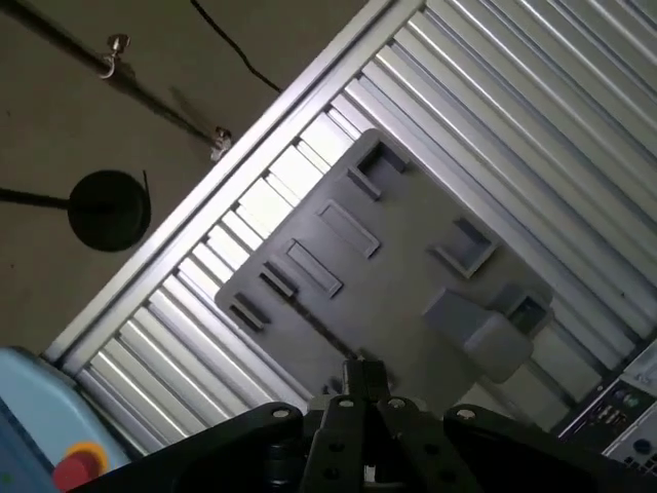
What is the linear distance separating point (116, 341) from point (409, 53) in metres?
0.365

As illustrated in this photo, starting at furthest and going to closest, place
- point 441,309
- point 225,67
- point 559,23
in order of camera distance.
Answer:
point 225,67 → point 559,23 → point 441,309

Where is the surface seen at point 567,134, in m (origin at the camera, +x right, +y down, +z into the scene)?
(0.205, -0.101, 0.347)

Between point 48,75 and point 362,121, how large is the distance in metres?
1.266

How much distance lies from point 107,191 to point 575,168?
1186mm

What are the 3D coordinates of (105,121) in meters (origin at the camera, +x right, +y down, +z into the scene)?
(-0.659, -0.380, 1.183)

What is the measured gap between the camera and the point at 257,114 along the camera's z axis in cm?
115.7

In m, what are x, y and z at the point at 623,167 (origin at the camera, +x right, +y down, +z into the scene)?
(0.254, -0.071, 0.346)

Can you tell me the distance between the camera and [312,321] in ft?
1.149

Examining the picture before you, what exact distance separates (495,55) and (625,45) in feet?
0.358

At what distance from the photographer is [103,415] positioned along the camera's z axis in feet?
1.200

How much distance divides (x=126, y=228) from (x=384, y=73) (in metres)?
1.035

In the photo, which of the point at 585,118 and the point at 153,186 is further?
the point at 153,186

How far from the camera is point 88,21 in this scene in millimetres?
1183

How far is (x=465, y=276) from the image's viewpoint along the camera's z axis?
0.312 meters

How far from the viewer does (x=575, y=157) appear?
1.138 feet

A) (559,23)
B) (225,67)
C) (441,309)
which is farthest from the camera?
(225,67)

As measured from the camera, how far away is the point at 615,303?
0.348 meters

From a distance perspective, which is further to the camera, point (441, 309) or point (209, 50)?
point (209, 50)

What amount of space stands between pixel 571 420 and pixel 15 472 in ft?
1.552

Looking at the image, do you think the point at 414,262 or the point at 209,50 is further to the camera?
the point at 209,50

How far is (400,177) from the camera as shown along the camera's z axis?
34.7 centimetres

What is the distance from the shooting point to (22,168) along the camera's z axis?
119.7 cm
